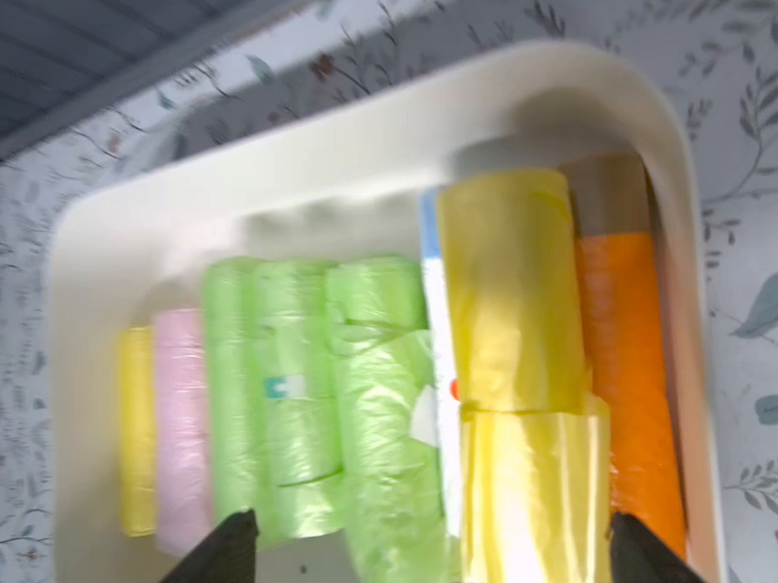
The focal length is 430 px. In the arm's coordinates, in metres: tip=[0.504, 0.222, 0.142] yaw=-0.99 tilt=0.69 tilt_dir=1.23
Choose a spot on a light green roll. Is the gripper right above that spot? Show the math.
Light green roll: at (287, 283)
Where the gripper would land: (497, 482)
Gap right in the picture ≈ -0.122 m
Gap up in the picture ≈ 0.064 m
Picture right, in the arm's axes = (cos(yaw), sin(yaw)) = (cos(-0.99), sin(-0.99)) = (0.549, -0.836)
Picture up, in the arm's axes = (-sin(yaw), cos(yaw)) = (0.836, 0.549)
Move = gap right × picture right + gap up × picture up = -0.122 × (0.549, -0.836) + 0.064 × (0.836, 0.549) = (-0.013, 0.137) m
Target = tip + move = (0.504, 0.222) + (-0.013, 0.137) = (0.491, 0.359) m
Distance to move = √((-0.013)² + 0.137²) = 0.138 m
Lined up (within 0.02 m)? 0.138 ≥ 0.02, so no
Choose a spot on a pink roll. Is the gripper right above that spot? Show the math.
Pink roll: at (182, 397)
Where the gripper would land: (497, 482)
Gap right in the picture ≈ -0.211 m
Gap up in the picture ≈ 0.003 m
Picture right, in the arm's axes = (cos(yaw), sin(yaw)) = (cos(-0.99), sin(-0.99)) = (0.549, -0.836)
Picture up, in the arm's axes = (-sin(yaw), cos(yaw)) = (0.836, 0.549)
Move = gap right × picture right + gap up × picture up = -0.211 × (0.549, -0.836) + 0.003 × (0.836, 0.549) = (-0.113, 0.178) m
Target = tip + move = (0.504, 0.222) + (-0.113, 0.178) = (0.391, 0.400) m
Distance to move = √((-0.113)² + 0.178²) = 0.211 m
Lined up (within 0.02 m)? 0.211 ≥ 0.02, so no
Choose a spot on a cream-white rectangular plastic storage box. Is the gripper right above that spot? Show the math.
Cream-white rectangular plastic storage box: at (312, 188)
Where the gripper would land: (497, 482)
Gap right in the picture ≈ -0.122 m
Gap up in the picture ≈ 0.115 m
Picture right, in the arm's axes = (cos(yaw), sin(yaw)) = (cos(-0.99), sin(-0.99)) = (0.549, -0.836)
Picture up, in the arm's axes = (-sin(yaw), cos(yaw)) = (0.836, 0.549)
Move = gap right × picture right + gap up × picture up = -0.122 × (0.549, -0.836) + 0.115 × (0.836, 0.549) = (0.029, 0.165) m
Target = tip + move = (0.504, 0.222) + (0.029, 0.165) = (0.533, 0.387) m
Distance to move = √(0.029² + 0.165²) = 0.168 m
Lined up (within 0.02 m)? 0.168 ≥ 0.02, so no
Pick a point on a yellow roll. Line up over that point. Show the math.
Yellow roll: at (135, 341)
Where the gripper would land: (497, 482)
Gap right in the picture ≈ -0.265 m
Gap up in the picture ≈ 0.033 m
Picture right, in the arm's axes = (cos(yaw), sin(yaw)) = (cos(-0.99), sin(-0.99)) = (0.549, -0.836)
Picture up, in the arm's axes = (-sin(yaw), cos(yaw)) = (0.836, 0.549)
Move = gap right × picture right + gap up × picture up = -0.265 × (0.549, -0.836) + 0.033 × (0.836, 0.549) = (-0.118, 0.240) m
Target = tip + move = (0.504, 0.222) + (-0.118, 0.240) = (0.386, 0.462) m
Distance to move = √((-0.118)² + 0.240²) = 0.267 m
Lined up before moving (within 0.02 m)? 0.267 ≥ 0.02, so no
